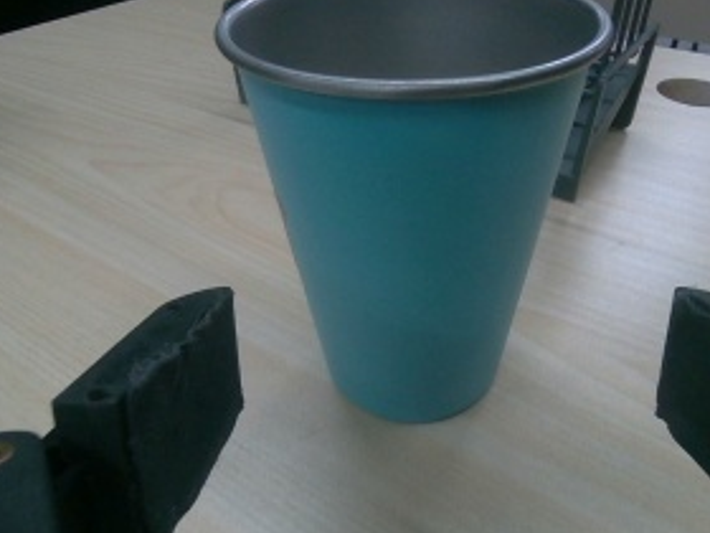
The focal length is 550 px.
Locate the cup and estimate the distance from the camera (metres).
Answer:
[419,204], 0.115 metres

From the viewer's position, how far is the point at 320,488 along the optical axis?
0.515 feet

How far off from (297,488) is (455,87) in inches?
4.66

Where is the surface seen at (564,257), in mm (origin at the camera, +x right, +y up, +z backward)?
(89, 4, -229)

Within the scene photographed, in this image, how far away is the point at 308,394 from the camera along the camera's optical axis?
0.18m

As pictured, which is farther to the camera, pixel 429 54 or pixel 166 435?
pixel 429 54

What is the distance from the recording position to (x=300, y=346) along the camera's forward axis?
0.659 feet

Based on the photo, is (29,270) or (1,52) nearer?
(29,270)

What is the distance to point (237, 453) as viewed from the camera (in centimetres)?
16.8

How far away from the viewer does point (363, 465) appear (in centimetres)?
16.1

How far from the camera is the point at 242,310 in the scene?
217mm

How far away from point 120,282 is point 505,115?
18.5cm

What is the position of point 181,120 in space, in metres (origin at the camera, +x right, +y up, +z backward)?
(-0.108, 0.092, -0.358)

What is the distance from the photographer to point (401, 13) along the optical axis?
159mm

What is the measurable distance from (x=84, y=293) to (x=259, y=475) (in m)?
0.12

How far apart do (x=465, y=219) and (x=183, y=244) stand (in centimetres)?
16.8

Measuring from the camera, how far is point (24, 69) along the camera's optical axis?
44.4 cm

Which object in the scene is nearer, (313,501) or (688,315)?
(688,315)
